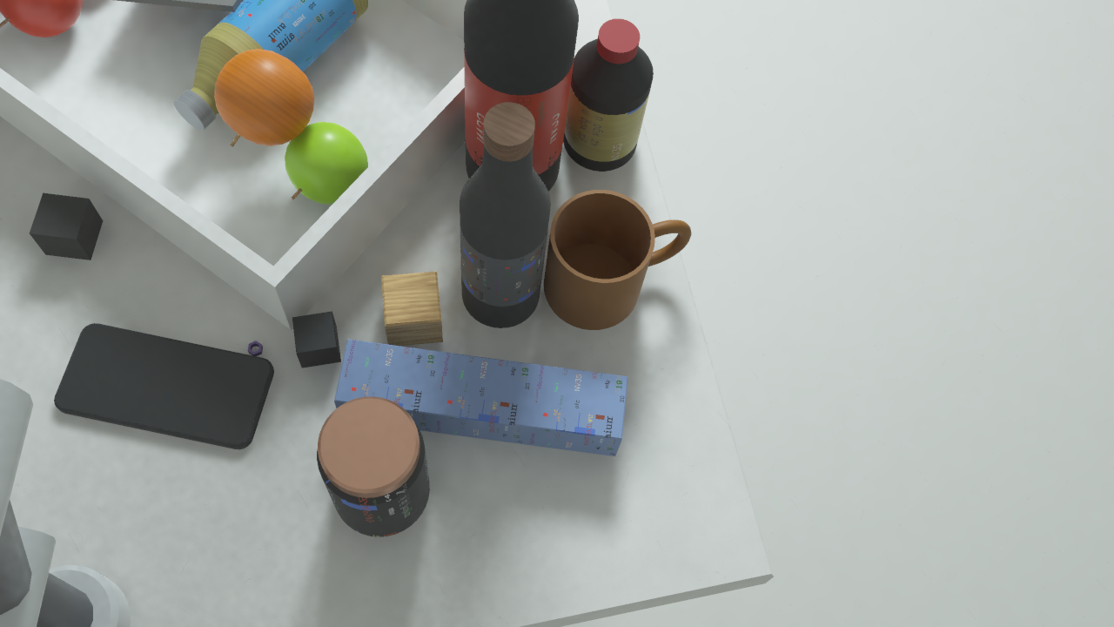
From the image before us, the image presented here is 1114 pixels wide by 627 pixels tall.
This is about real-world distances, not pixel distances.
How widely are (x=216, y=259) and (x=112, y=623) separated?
259 mm

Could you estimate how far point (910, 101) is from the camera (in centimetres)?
191.7

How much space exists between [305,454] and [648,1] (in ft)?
4.509

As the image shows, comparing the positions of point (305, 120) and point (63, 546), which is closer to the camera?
point (63, 546)

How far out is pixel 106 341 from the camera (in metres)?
0.818

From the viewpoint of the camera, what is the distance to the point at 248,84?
2.599 feet

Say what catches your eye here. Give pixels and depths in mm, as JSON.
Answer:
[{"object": "block", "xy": [412, 308], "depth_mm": 810}, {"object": "bottle", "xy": [504, 223], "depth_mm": 714}]

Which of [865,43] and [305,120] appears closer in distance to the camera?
[305,120]

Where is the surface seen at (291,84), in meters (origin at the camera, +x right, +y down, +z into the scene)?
(-0.190, -0.163, 0.803)

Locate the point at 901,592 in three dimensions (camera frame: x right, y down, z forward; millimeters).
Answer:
(481, 390, 1572)

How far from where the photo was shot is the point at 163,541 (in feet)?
2.529

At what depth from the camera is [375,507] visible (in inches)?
27.66

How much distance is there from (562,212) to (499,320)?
9.5cm

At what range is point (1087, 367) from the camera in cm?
173.5

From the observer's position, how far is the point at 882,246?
179.8cm

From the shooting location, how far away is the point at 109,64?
0.921m

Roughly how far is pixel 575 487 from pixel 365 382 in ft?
0.548
